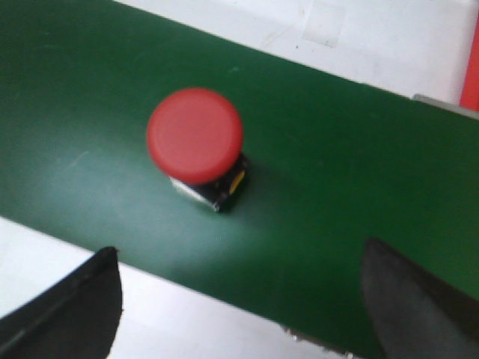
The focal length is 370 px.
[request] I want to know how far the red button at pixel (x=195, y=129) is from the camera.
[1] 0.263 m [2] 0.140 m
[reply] 2
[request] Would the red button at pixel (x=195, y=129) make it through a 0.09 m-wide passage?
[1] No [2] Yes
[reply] 2
